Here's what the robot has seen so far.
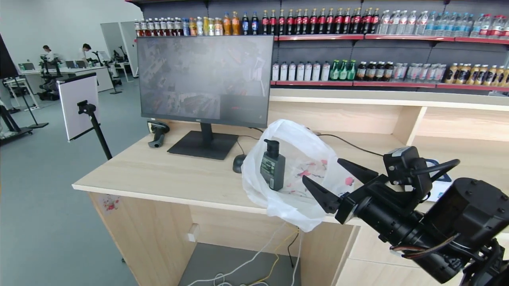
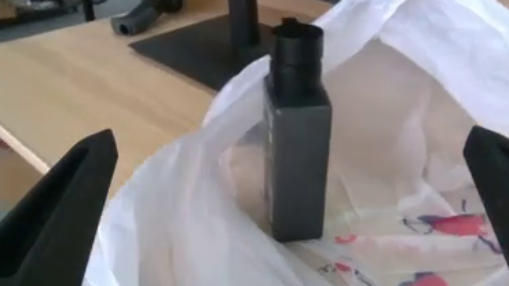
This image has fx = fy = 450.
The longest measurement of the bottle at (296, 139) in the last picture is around 0.14 m.
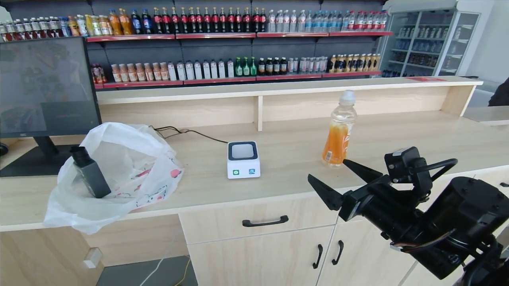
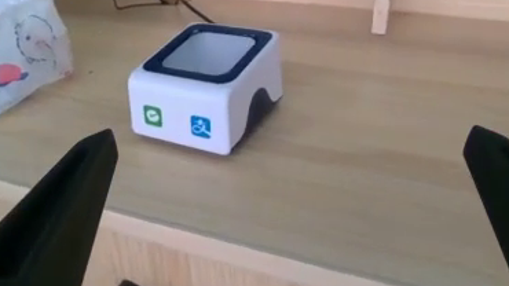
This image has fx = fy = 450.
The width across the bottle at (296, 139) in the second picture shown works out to 0.04 m.
